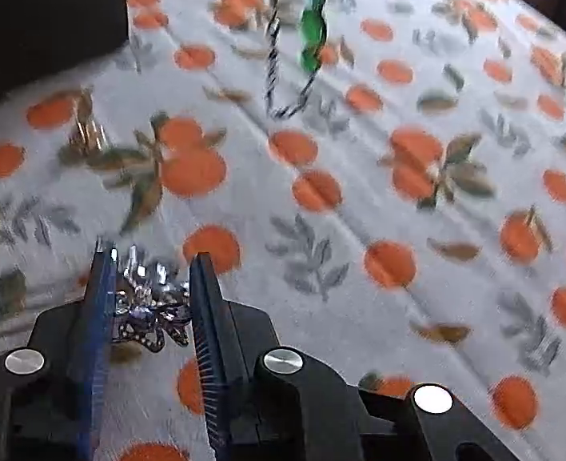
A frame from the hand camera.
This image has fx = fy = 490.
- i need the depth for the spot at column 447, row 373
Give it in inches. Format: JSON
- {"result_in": 6.4}
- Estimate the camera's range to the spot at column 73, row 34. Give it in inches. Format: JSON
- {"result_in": 7.9}
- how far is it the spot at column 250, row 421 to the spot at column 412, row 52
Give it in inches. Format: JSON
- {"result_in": 9.7}
